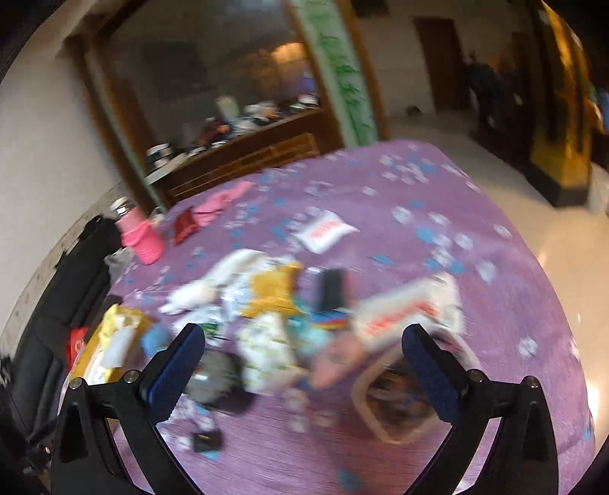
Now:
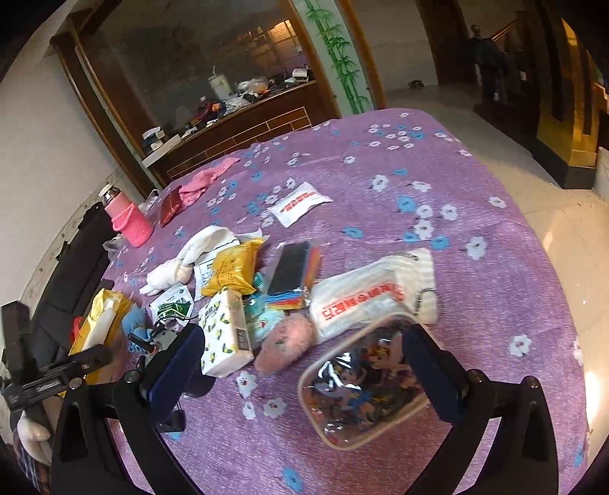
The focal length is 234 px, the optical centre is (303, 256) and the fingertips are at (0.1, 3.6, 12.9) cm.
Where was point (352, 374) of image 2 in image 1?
[401, 379]
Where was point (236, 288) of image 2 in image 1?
[282, 310]
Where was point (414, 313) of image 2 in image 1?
[446, 325]
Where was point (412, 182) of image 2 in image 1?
[428, 214]
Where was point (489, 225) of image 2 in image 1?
[497, 252]
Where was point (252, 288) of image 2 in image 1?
[297, 309]
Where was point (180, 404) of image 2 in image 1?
[216, 423]
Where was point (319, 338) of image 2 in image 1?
[366, 352]
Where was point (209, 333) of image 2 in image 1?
[255, 352]
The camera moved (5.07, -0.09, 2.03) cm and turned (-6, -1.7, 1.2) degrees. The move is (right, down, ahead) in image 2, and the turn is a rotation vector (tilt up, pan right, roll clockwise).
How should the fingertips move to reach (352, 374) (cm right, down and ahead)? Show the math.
Match in image 1: (401, 379)
Lens distortion: too large to triangulate
Depth: about 13.6 cm
Right of the camera: about 3.1 cm
Down from the camera: about 7.6 cm
From the fingertips = (right, down, depth) - fingertips = (3.1, 7.6, 13.6) - (0.1, 3.6, 12.9) = (3.0, 4.0, 0.7) cm
Is that point where the fingertips would close? no
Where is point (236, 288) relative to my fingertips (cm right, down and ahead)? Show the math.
Match in image 1: (282, 310)
Lens distortion: small
Corrected for the turn = (282, 310) rotated by (6, 1.7, -1.2) degrees = (290, 285)
Disparity in x = 290 - 236 = 54 px
Pixels from centre = 290 - 303 = -13 px
Depth = (focal length * move right - pixels from centre * move ahead) / disparity = (234 * 5.07 - (-13) * 2.03) / 54 = (1186.38 - (-26.39)) / 54 = 1212.77 / 54 = 22.5 cm
Right of the camera: about -6.7 cm
Down from the camera: about 3.2 cm
From the fingertips = (right, down, depth) - fingertips = (-6.7, 3.2, 22.5) - (0.1, 3.6, 12.9) = (-6.8, -0.4, 9.6) cm
Is that point where the fingertips would close? no
